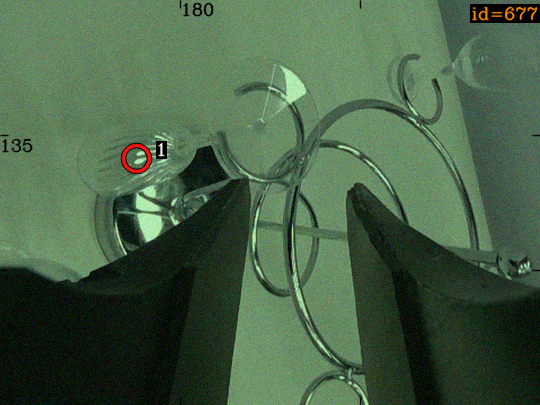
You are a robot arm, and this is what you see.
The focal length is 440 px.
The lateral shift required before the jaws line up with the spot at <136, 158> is 0.138 metres to the left.
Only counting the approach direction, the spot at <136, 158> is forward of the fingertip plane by 0.147 metres.
